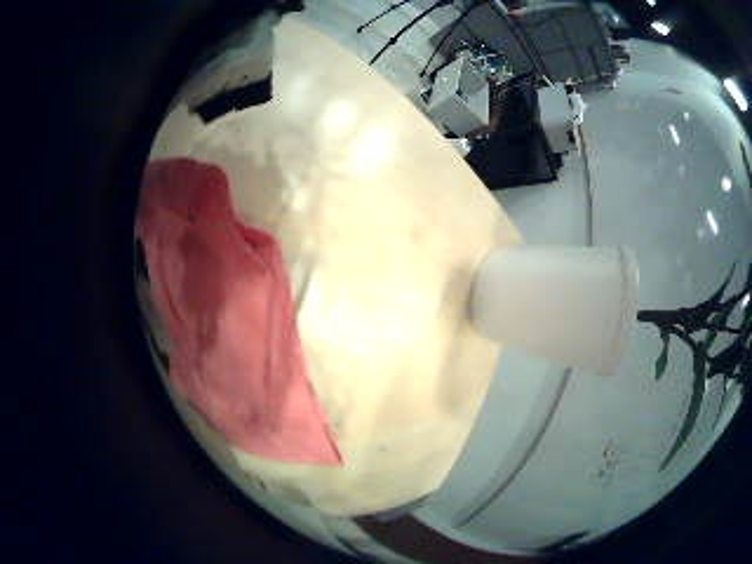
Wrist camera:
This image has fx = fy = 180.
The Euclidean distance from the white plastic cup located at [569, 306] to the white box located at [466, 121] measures 102.8cm.
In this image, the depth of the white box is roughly 84.2cm.
